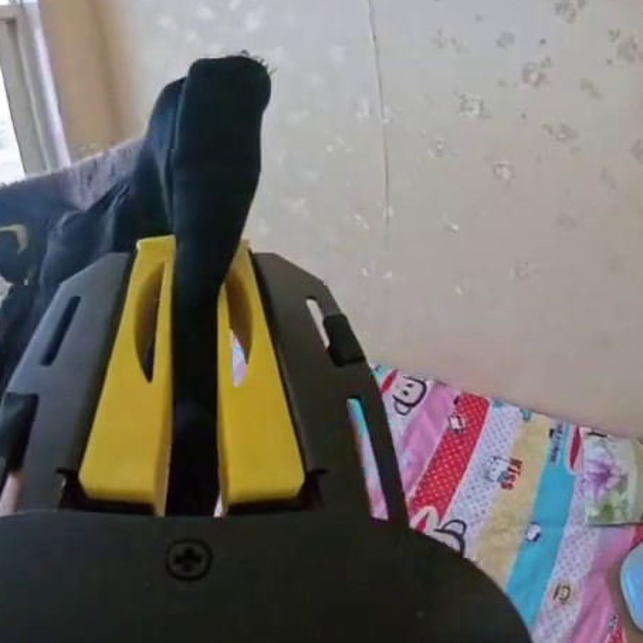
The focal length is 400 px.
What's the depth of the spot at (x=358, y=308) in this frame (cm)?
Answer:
The depth is 133.3 cm.
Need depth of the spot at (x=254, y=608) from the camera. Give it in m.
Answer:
The spot at (x=254, y=608) sits about 0.046 m away.
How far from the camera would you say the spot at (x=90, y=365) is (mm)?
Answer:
Approximately 70 mm.
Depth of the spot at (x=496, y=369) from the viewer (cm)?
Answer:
Around 119.0 cm.
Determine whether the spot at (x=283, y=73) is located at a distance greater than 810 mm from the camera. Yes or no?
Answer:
yes
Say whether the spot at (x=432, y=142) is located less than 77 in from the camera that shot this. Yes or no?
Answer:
yes
